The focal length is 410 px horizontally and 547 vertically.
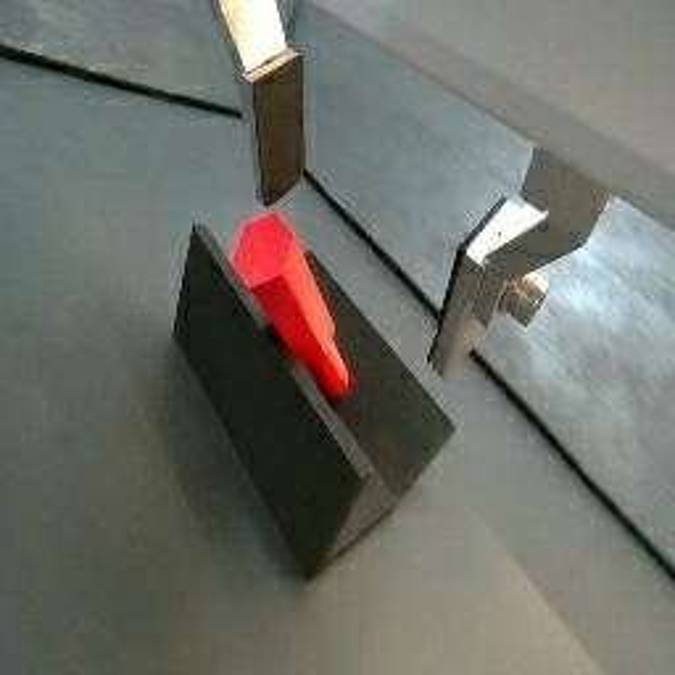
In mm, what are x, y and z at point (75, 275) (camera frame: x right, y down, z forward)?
(-132, -25, 213)

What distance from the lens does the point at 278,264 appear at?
0.14 metres

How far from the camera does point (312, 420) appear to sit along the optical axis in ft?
0.49

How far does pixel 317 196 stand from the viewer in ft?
1.46

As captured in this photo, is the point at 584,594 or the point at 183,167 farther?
the point at 183,167

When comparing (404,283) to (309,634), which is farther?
(404,283)

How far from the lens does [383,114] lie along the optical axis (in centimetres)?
45.8

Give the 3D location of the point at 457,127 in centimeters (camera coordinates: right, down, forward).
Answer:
(13.4, -16.7, 43.0)

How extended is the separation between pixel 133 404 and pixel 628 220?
0.40 m

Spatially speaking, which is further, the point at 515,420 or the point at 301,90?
the point at 515,420

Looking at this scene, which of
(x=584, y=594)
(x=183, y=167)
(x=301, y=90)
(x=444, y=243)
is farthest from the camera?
(x=444, y=243)

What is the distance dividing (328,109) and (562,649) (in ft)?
1.44

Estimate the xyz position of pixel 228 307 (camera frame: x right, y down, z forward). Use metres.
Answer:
(-0.044, -0.011, 0.179)

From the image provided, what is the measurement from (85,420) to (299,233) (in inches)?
9.11

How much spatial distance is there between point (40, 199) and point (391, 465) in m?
0.23

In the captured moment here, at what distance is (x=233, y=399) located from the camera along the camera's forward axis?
0.603 feet

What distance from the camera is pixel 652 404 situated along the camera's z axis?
30.2 cm

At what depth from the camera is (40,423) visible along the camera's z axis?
156 mm

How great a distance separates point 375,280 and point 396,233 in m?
0.06

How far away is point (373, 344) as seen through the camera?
0.23 m

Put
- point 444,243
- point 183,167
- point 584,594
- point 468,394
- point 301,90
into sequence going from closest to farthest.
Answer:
point 301,90 < point 584,594 < point 468,394 < point 183,167 < point 444,243

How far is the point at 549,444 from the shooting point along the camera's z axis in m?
0.32

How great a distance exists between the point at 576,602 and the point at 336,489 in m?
0.16
